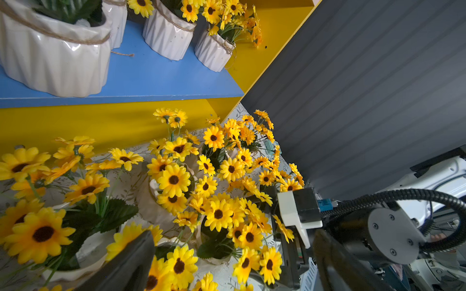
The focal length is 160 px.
**Question:** To get the blue board at 146,77 out of the picture by the shortest sideways route, do I slide it left or right?
**Answer:** Left

**Question:** Suppose the white sunflower pot at 60,64 moved straight down the image without any sideways drift. Would it end up in the left half of the frame?
**Answer:** Yes

